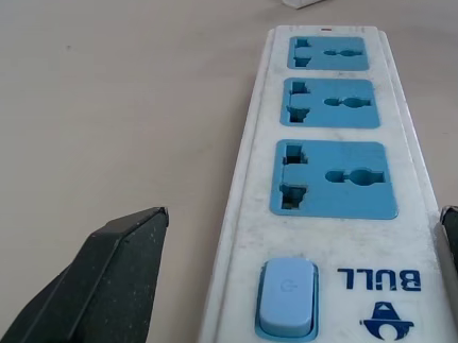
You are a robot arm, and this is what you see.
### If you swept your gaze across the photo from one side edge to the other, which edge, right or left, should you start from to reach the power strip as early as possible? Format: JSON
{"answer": "right"}

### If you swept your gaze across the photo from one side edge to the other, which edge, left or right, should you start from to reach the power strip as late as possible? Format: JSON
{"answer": "left"}

